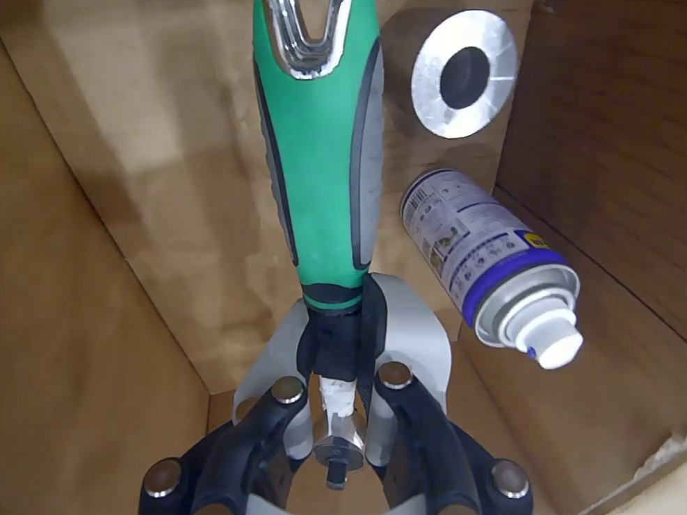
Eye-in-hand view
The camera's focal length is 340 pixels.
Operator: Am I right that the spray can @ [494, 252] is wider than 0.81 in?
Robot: yes
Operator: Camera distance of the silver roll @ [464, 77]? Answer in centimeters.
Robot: 11.8 cm
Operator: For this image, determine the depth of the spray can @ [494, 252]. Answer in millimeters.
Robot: 132 mm
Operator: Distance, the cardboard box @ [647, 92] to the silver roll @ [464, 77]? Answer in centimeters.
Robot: 6.0 cm
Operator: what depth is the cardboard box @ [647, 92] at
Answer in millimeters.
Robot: 101 mm
